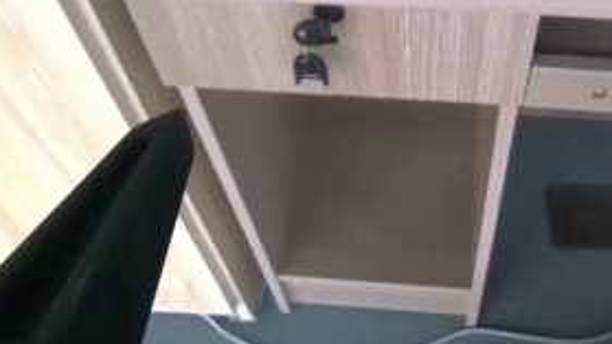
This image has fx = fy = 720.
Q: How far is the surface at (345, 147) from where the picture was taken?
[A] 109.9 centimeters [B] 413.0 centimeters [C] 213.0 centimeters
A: A
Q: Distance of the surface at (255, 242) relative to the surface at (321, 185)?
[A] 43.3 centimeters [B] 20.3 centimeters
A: B
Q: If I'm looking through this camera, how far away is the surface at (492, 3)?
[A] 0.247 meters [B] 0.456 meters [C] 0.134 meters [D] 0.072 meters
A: B
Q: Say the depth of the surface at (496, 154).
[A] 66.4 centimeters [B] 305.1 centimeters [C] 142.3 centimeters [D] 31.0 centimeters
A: A
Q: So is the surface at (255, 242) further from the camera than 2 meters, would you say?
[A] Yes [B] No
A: B
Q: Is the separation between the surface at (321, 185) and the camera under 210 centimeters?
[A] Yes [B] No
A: A
